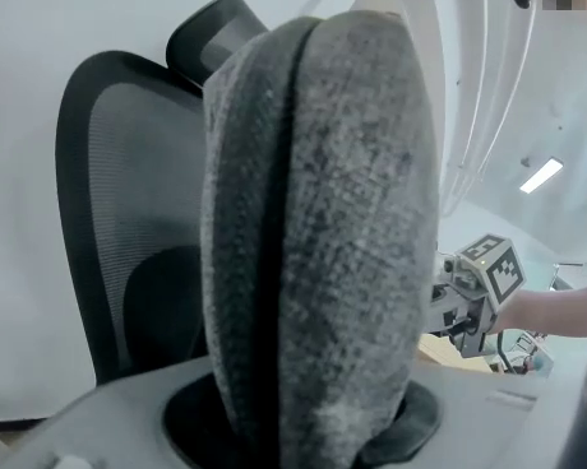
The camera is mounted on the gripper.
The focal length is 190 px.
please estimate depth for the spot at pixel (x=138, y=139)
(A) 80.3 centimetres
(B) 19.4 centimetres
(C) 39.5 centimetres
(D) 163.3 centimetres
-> B
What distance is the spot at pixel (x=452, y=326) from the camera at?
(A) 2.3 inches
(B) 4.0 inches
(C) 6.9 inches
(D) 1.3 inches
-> C
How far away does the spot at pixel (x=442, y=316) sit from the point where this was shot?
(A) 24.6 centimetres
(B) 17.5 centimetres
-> B
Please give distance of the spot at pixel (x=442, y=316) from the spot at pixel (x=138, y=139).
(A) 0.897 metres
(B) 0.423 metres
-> B
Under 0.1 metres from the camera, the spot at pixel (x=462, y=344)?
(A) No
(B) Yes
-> A
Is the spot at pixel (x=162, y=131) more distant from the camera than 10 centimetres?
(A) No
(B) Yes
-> B
